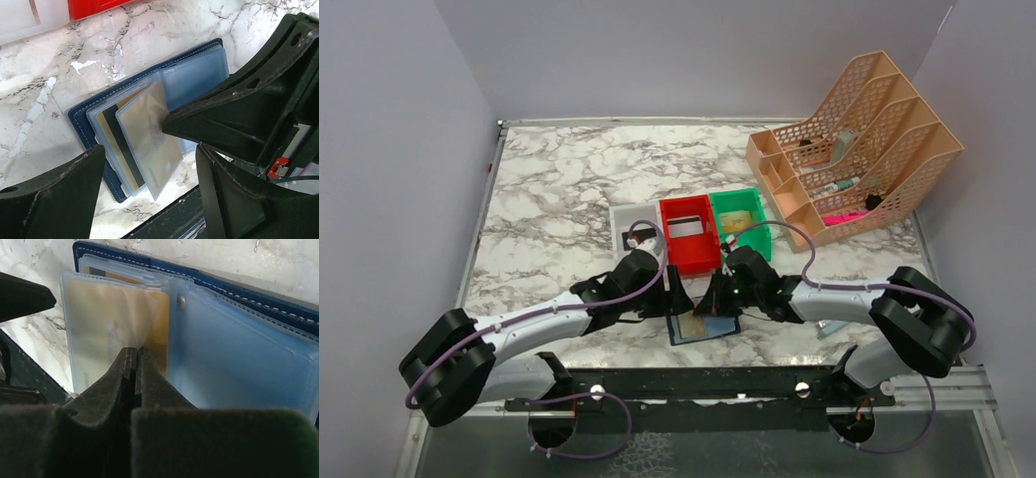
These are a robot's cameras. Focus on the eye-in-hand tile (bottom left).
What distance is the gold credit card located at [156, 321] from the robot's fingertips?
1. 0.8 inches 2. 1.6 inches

1

